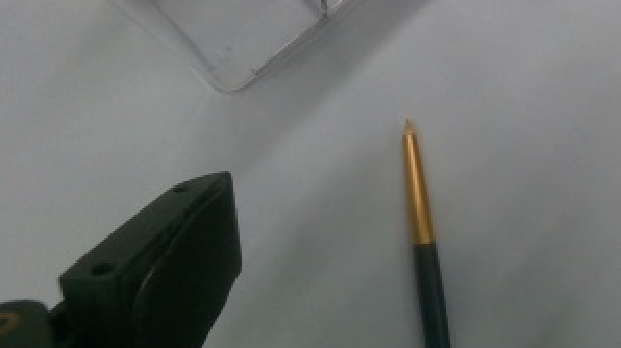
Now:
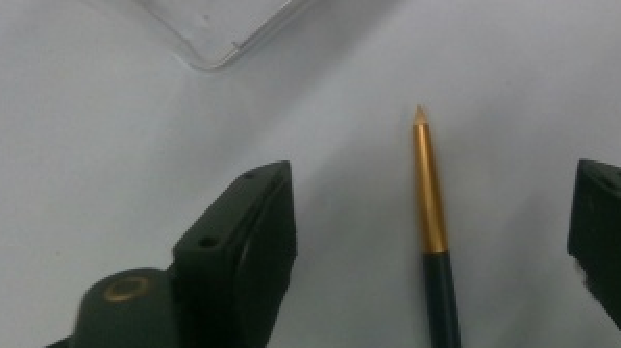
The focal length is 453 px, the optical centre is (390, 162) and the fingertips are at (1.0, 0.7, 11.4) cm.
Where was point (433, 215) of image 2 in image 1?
[422, 212]
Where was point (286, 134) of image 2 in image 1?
[296, 145]
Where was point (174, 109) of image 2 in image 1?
[199, 125]
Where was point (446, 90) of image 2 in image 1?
[431, 106]
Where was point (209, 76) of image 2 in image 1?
[230, 97]
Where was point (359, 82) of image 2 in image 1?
[357, 101]
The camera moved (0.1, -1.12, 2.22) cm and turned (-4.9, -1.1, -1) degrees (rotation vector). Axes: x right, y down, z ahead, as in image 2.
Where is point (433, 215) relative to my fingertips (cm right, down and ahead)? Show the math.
Match in image 1: (422, 212)
Lens distortion: small
Without the rotation = (422, 212) rotated by (4.9, 1.1, 1) degrees = (430, 174)
Disparity in y = 174 − 215 = -41 px
Pixels from centre = 174 − 162 = 12 px
Depth = (focal length × move down − pixels from centre × move ahead) / disparity = (453 × (-1.12) − 12 × 2.22) / (-41) = (-507.36 − 26.64) / (-41) = -534 / (-41) = 13.0 cm
Right of the camera = (x − centre x) × depth / focal length = (433 − 390) × 13.0 / 453 = 1.2 cm
Down from the camera = (y − centre y) × depth / focal length = (215 − 162) × 13.0 / 453 = 1.5 cm
From the fingertips = (right, down, depth) − fingertips = (1.2, 1.5, 13.0) − (1.0, 0.7, 11.4) = (0.2, 0.8, 1.6) cm
Is that point where the fingertips would close? maybe
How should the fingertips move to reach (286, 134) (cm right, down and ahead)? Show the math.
Match in image 1: (296, 145)
Lens distortion: small
Without the rotation = (296, 145) rotated by (4.9, 1.1, 1) degrees = (305, 105)
Disparity in y = 105 − 134 = -29 px
Pixels from centre = 105 − 162 = -57 px
Depth = (focal length × move down − pixels from centre × move ahead) / disparity = (453 × (-1.12) − (-57) × 2.22) / (-29) = (-507.36 − (-126.54)) / (-29) = -380.82 / (-29) = 13.1 cm
Right of the camera = (x − centre x) × depth / focal length = (286 − 390) × 13.1 / 453 = -3.0 cm
Down from the camera = (y − centre y) × depth / focal length = (134 − 162) × 13.1 / 453 = -0.8 cm
From the fingertips = (right, down, depth) − fingertips = (-3.0, -0.8, 13.1) − (1.0, 0.7, 11.4) = (-4.0, -1.5, 1.7) cm
Is that point where the fingertips would close? no
